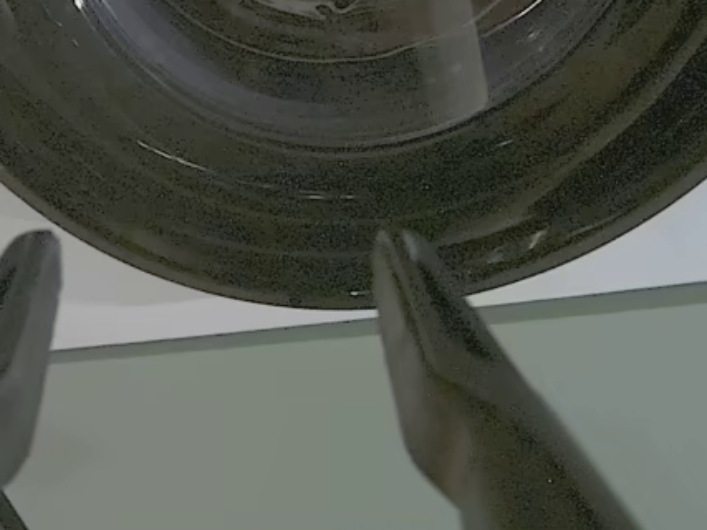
I'm checking: pixel (658, 77) further than 200 mm from the camera? True or false?
True
I'm checking: pixel (403, 189) further than 800 mm from the camera? True or false?
False
I'm checking: pixel (288, 275) further than 800 mm from the camera? True or false?
False
